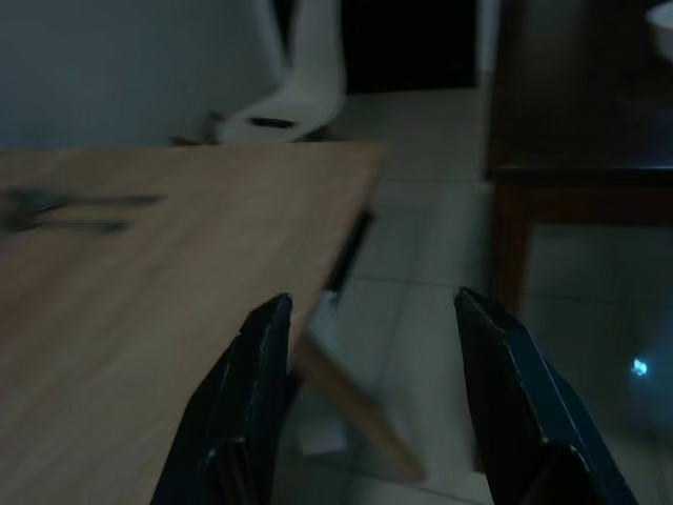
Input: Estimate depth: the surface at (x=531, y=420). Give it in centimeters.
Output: 6.9 cm
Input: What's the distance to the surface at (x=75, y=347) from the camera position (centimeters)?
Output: 29.1 cm
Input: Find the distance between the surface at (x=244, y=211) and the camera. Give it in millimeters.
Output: 381 mm
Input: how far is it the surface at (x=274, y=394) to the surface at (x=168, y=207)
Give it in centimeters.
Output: 36.6 cm
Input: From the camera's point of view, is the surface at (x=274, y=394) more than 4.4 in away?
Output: no
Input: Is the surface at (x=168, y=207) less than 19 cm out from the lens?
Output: no
